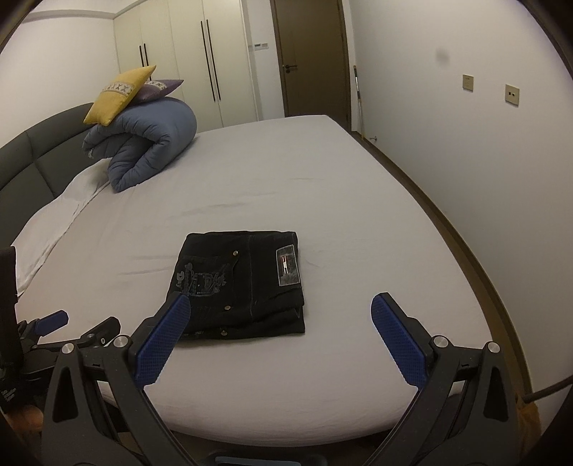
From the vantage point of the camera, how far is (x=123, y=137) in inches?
37.44

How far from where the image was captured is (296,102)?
2.809 m

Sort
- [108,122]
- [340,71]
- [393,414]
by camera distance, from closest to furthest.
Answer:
[393,414]
[108,122]
[340,71]

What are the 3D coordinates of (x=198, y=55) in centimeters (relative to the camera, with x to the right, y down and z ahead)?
(-113.2, -237.7, 203.4)

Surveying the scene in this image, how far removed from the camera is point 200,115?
262.5 centimetres

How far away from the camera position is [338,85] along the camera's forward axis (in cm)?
261.3

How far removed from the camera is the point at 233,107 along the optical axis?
8.730ft

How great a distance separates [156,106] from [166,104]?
0.117 m

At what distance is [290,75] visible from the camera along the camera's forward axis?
251.9cm

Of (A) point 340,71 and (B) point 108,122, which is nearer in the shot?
(B) point 108,122

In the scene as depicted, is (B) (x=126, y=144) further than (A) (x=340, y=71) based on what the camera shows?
No

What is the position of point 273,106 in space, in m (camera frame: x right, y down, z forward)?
(-0.165, -1.924, 2.880)

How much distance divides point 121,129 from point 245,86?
2.172 meters

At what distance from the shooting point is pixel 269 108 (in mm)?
2889

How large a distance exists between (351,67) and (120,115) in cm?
293.7

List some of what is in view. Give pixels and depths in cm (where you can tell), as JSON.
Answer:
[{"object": "brown door", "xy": [311, 54], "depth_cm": 230.5}, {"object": "bed", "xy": [322, 186]}]

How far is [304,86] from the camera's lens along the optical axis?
264.4 centimetres

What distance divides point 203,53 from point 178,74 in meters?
0.443
